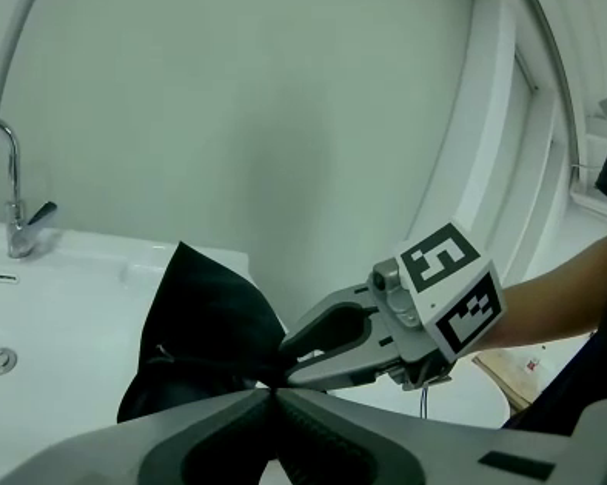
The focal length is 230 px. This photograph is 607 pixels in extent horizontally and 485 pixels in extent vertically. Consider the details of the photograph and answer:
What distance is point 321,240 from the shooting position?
34.36 inches

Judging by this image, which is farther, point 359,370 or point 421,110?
point 421,110

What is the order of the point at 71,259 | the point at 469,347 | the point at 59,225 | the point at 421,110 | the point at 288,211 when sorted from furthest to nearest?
1. the point at 421,110
2. the point at 288,211
3. the point at 59,225
4. the point at 71,259
5. the point at 469,347

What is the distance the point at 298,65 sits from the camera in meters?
0.626

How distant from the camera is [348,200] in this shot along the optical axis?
0.875 metres

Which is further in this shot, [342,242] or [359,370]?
[342,242]

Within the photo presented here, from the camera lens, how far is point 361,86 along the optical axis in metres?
0.748

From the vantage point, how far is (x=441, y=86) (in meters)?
0.922

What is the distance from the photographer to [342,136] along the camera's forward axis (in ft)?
2.543

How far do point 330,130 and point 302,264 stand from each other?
0.473m

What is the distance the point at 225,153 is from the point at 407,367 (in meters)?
0.636

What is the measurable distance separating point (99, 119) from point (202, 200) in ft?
1.151

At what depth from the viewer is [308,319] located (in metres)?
0.231

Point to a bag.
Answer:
(207, 331)

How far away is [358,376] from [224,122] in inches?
25.69

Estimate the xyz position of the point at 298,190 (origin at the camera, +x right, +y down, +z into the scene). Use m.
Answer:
(-0.016, -0.171, 0.760)

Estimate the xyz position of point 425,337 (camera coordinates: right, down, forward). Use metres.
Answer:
(0.100, 0.073, 0.169)

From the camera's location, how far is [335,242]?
0.909m
